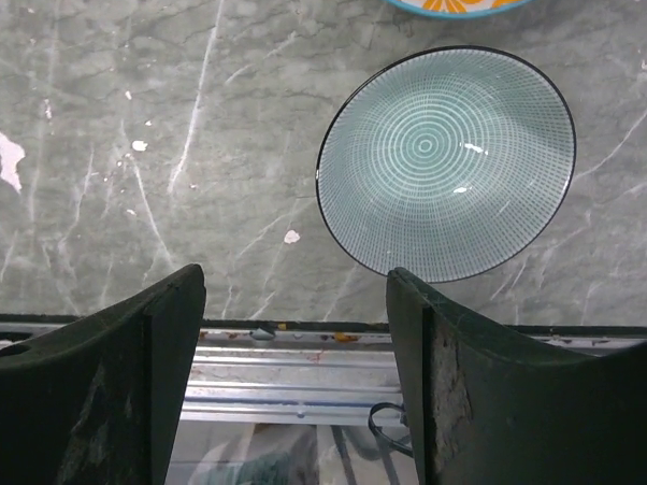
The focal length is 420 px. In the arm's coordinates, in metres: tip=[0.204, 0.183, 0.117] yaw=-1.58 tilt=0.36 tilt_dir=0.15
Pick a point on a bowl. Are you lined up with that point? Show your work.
Bowl: at (447, 156)
Going straight down, the gripper lands at: (317, 157)
Offset right in the image ≈ 0.070 m
Offset up in the image ≈ 0.011 m
Image right, in the arm's axes = (cos(yaw), sin(yaw)) = (cos(-1.58), sin(-1.58)) = (-0.009, -1.000)
Image up, in the arm's axes = (-sin(yaw), cos(yaw)) = (1.000, -0.009)
Move = offset right × image right + offset up × image up = 0.070 × (-0.009, -1.000) + 0.011 × (1.000, -0.009) = (0.010, -0.070) m
Target = tip + move = (0.204, 0.183) + (0.010, -0.070) = (0.214, 0.113) m
Distance to move = √(0.010² + (-0.070)²) = 0.071 m
Lined up (within 0.02 m)? 0.071 ≥ 0.02, so no
